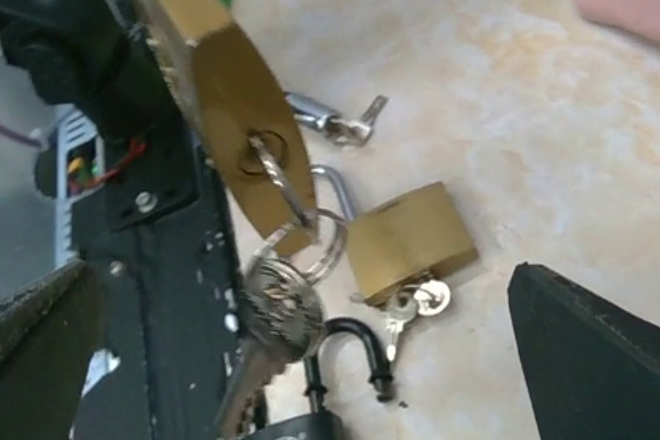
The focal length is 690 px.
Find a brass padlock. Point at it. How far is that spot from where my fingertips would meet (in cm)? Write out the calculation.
Where the fingertips would meet: pixel (310, 278), depth ≈ 14.9 cm
Brass padlock: pixel (410, 241), depth ≈ 37.5 cm
Ahead = object depth − fingertip depth = 37.5 − 14.9 = 22.6 cm
Right of the fingertips ≈ 4.8 cm
Down from the fingertips ≈ 1.1 cm
Distance = √(ahead² + right² + down²) = √(22.6² + 4.8² + 1.1²) = 23.1 cm
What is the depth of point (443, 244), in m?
0.37
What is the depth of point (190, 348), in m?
0.41
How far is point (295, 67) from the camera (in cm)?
50.8
